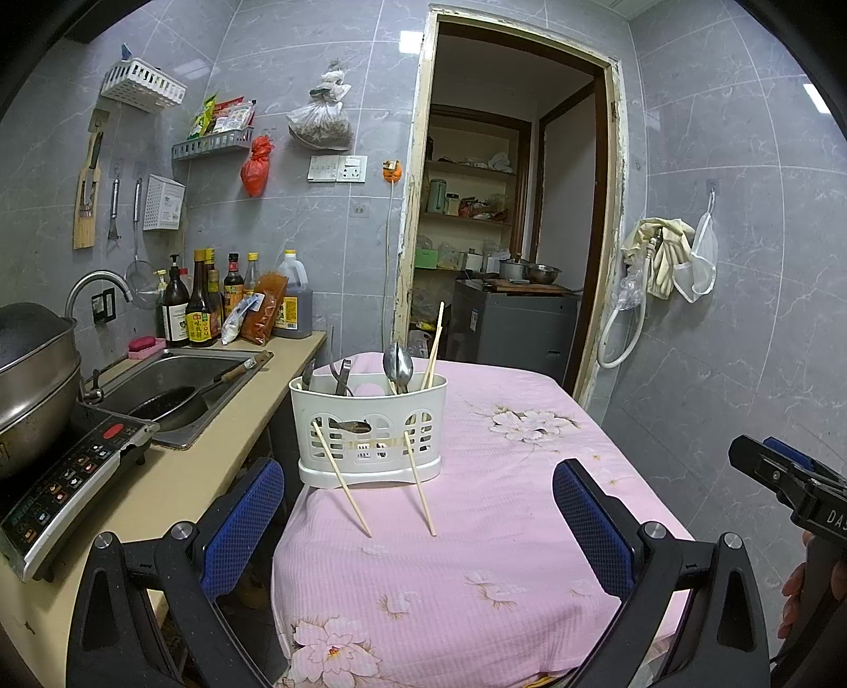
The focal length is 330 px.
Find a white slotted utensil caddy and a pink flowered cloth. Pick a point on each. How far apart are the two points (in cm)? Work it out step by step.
White slotted utensil caddy: at (377, 454), depth: about 37.4 cm
Pink flowered cloth: at (501, 600), depth: about 22.9 cm
Offset across the image: about 16.0 cm
Depth offset = 37.4 - 22.9 = 14.5 cm
Straight-line distance = sqrt(offset across the image^2 + depth offset^2) = sqrt(16.0^2 + 14.5^2) = 21.6 cm
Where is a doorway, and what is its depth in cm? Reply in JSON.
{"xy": [528, 233], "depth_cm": 200.7}
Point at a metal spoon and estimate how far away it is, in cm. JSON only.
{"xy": [398, 366], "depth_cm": 41.6}
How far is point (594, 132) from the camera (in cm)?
110.7
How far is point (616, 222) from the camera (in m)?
0.906
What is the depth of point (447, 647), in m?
0.183
